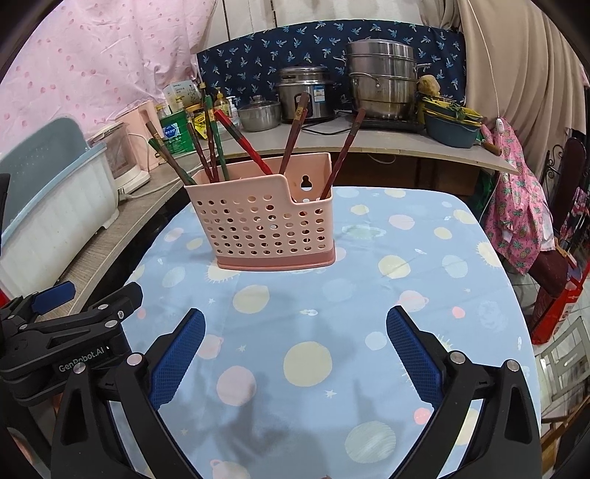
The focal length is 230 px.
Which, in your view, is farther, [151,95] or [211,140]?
[151,95]

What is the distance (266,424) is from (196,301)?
0.199m

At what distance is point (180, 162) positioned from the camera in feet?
2.068

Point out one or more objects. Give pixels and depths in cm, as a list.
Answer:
- stacked steel steamer pot (384, 79): 59.2 cm
- rice cooker (289, 94): 78.7 cm
- blue planet-print tablecloth (306, 306): 28.0 cm

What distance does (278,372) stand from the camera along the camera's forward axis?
22.0 cm

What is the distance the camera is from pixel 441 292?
0.258 metres

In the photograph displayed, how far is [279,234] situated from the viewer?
0.293 m

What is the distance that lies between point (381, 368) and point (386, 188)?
0.385 metres

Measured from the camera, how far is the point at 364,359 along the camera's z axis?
21.8 cm

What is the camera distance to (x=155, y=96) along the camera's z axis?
74.6 cm

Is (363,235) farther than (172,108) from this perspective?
No

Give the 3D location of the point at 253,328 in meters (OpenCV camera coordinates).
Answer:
(-0.052, 0.099, 0.265)

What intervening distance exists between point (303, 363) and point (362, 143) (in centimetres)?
63.2

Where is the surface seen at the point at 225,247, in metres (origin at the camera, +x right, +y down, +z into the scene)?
(-0.102, 0.000, 0.322)

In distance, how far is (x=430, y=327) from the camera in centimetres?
22.7

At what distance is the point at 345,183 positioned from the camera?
79.0cm

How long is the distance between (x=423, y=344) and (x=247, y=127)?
0.990m

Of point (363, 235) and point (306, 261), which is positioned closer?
point (306, 261)
